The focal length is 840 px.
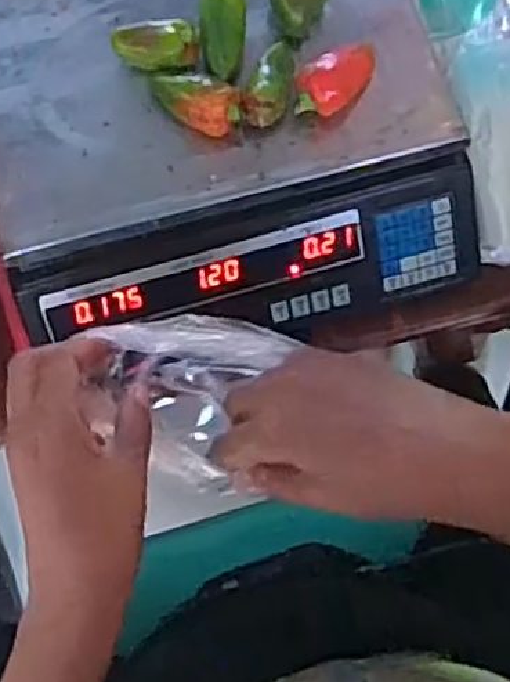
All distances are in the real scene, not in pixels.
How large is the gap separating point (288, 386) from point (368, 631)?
0.172m

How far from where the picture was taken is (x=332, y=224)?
61.4cm

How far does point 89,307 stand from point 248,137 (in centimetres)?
16.8

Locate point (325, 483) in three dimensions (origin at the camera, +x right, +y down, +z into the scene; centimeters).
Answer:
(3.1, 6.4, 40.0)

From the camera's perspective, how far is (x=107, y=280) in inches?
23.36

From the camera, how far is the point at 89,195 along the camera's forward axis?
57.8cm

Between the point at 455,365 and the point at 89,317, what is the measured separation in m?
0.579

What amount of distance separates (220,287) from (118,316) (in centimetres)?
7.7

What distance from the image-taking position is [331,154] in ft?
1.943

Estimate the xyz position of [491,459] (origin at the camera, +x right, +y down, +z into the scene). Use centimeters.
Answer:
(10.2, 5.0, 38.6)

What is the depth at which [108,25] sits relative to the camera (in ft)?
1.978

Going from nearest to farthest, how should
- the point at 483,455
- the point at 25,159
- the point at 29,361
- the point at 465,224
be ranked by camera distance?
1. the point at 483,455
2. the point at 29,361
3. the point at 25,159
4. the point at 465,224

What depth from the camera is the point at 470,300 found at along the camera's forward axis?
2.232 ft

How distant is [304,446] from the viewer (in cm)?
39.5

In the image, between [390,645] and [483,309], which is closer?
[390,645]

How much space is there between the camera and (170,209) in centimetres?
58.0

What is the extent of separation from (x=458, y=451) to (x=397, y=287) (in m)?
0.283

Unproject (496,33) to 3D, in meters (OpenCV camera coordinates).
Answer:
(0.204, -0.258, 0.703)

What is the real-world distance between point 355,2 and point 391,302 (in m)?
0.230

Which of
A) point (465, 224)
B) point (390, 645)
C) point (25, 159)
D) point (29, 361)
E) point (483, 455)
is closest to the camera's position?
point (483, 455)

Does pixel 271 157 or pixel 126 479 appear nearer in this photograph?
pixel 126 479

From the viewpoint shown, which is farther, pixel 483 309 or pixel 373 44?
pixel 483 309

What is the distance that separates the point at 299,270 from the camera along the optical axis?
0.626m
